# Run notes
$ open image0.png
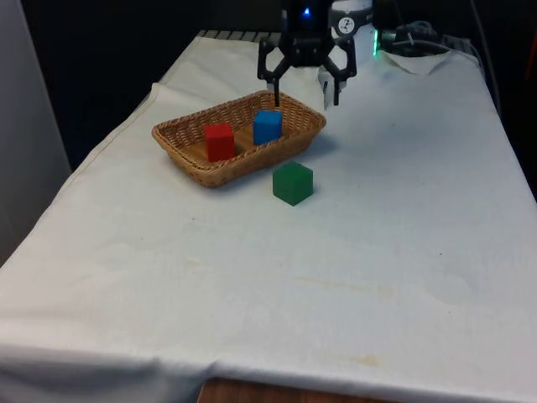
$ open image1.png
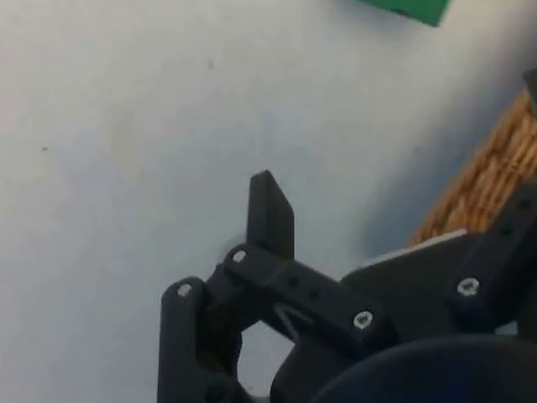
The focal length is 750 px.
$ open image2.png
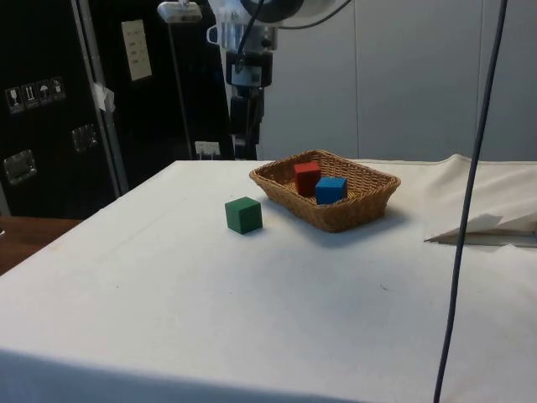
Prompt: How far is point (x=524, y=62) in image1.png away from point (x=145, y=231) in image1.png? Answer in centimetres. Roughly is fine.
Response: 24 cm.

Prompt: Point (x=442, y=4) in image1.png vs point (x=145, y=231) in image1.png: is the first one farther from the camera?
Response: No.

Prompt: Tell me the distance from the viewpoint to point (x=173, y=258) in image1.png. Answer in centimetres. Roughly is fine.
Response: 48 cm.

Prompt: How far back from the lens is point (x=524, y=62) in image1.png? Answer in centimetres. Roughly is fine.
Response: 39 cm.

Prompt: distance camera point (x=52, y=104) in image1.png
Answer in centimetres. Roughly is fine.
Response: 43 cm.

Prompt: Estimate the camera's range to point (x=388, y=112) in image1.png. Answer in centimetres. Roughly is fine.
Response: 41 cm.

